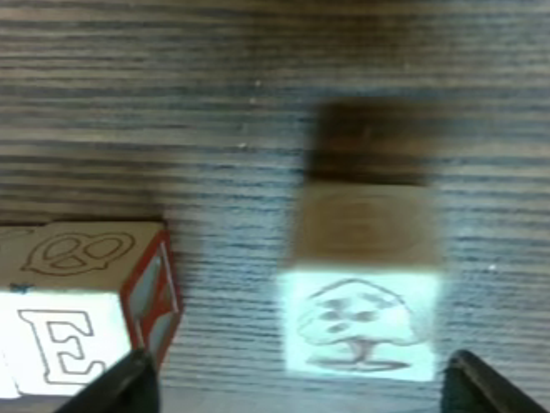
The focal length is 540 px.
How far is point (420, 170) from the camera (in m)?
0.12
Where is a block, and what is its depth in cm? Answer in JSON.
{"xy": [360, 280], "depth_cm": 10.0}
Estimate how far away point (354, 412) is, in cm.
15.4
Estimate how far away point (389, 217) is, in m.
0.11
